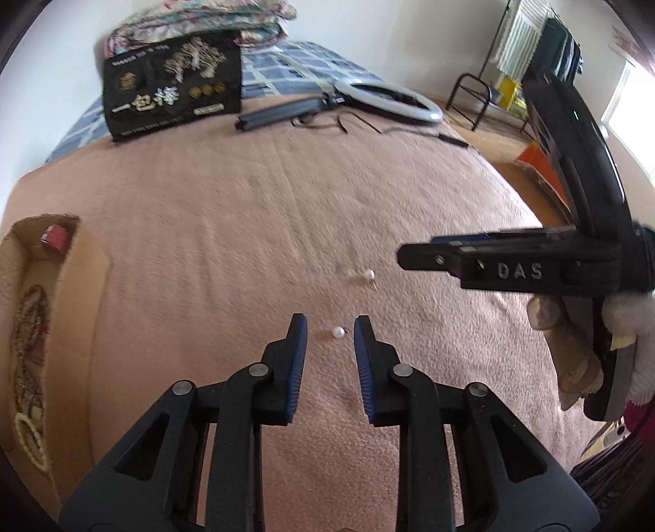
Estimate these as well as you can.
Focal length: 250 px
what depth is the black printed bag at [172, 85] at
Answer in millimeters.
Looks like 263 mm.
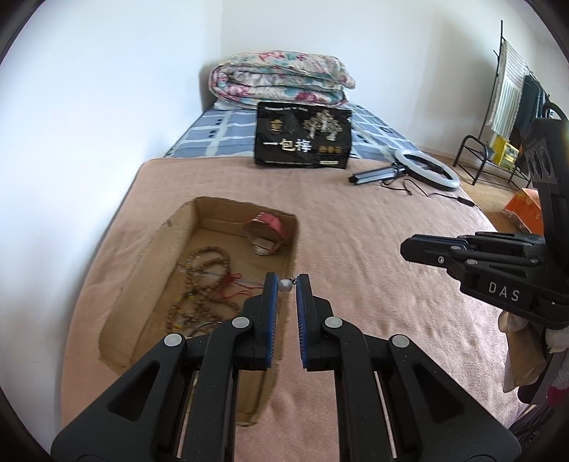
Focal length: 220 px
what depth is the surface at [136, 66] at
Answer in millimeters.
Looks like 331 mm.
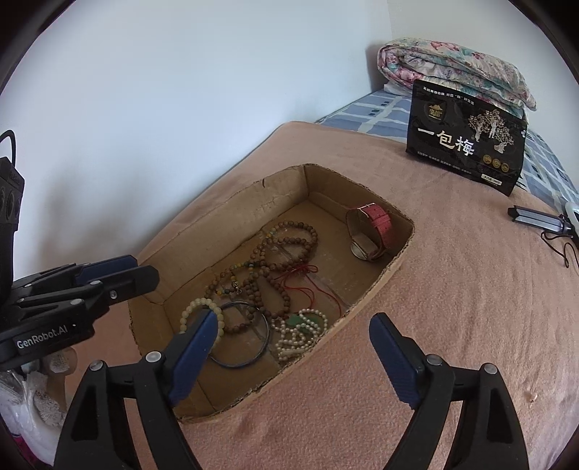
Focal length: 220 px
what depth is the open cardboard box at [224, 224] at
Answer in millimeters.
Looks like 250 mm.
